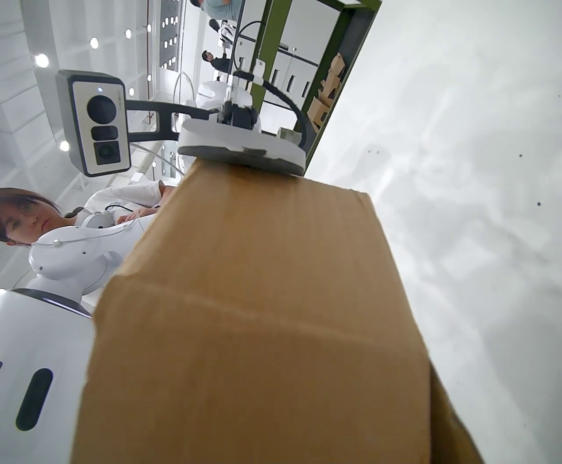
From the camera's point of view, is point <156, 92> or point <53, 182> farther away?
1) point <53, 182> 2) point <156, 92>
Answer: 2)
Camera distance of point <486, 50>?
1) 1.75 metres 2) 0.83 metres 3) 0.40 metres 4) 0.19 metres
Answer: 4)
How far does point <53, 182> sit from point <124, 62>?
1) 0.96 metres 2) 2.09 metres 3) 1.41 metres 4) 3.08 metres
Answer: 4)
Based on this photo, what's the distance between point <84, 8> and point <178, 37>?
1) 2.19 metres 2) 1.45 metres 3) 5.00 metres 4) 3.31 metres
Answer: 1)
